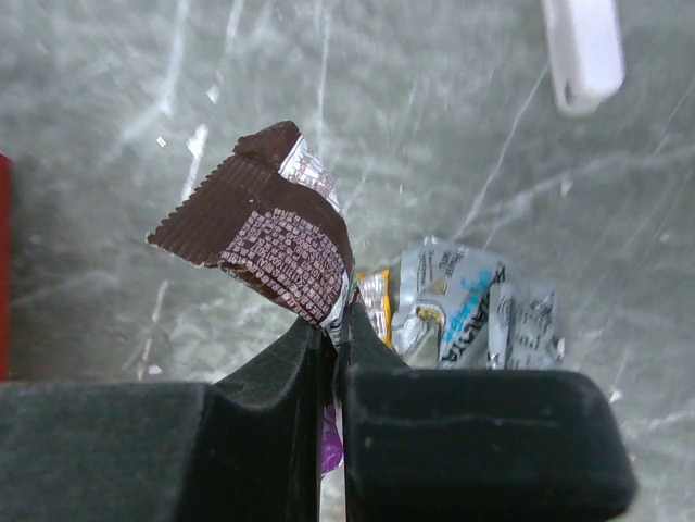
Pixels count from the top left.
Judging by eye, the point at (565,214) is 297 mm from the camera.
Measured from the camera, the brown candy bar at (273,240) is 113 mm away.
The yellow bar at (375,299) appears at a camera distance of 281 mm.
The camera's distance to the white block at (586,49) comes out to 263 mm.
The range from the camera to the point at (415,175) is 300 mm.
